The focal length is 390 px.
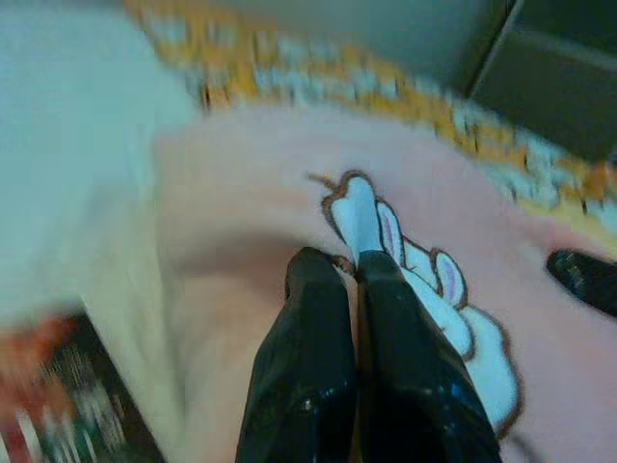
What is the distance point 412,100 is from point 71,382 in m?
0.852

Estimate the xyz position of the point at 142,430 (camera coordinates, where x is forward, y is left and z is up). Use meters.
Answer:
(0.214, 0.092, -0.107)

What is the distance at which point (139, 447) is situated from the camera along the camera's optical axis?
8.18 inches

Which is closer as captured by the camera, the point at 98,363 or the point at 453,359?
the point at 453,359

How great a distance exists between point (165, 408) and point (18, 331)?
107 millimetres

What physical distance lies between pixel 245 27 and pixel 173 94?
526mm

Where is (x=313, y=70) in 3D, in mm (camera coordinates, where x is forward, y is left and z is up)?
(879, -6, 364)

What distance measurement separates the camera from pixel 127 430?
0.213 meters

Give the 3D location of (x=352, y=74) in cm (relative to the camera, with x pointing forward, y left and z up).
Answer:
(93.2, -9.8, 37.7)

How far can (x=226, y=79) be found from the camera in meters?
0.688

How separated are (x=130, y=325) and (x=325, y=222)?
0.212 meters

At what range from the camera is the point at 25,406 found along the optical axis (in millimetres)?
210

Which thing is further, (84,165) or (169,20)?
(169,20)

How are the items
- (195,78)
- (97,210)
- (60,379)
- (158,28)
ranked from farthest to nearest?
(158,28) → (195,78) → (97,210) → (60,379)

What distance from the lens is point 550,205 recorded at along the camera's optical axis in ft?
2.141

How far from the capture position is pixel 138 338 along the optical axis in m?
0.254

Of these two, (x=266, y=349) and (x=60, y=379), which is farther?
(x=60, y=379)

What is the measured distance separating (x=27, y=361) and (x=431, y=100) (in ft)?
3.002

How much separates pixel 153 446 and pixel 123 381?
0.044 metres

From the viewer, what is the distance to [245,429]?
0.062 metres

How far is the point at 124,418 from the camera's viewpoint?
217mm

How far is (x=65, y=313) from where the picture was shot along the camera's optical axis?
0.259 metres

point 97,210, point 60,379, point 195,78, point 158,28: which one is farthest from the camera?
point 158,28
